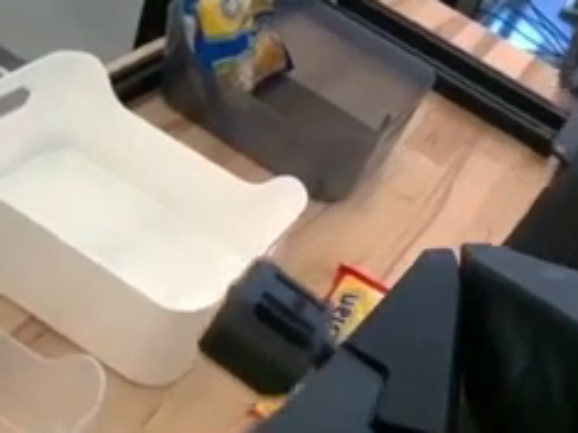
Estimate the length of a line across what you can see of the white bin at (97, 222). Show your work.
Physical span ≈ 14.2 cm
Edge pixels: (17, 304), (142, 121)
Apparent span = √((142 - 17)² + (304 - 121)²) = 222 px
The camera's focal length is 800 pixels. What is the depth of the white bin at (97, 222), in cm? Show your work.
Depth = focal length · physical span / apparent span = 800 · 14.2 / 222 = 51.2 cm
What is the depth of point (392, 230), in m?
0.64
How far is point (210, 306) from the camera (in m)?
0.41
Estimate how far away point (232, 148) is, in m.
0.64
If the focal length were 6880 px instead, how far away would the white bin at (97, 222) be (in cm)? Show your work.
Depth = focal length · physical span / apparent span = 6880 · 14.2 / 222 = 440.1 cm
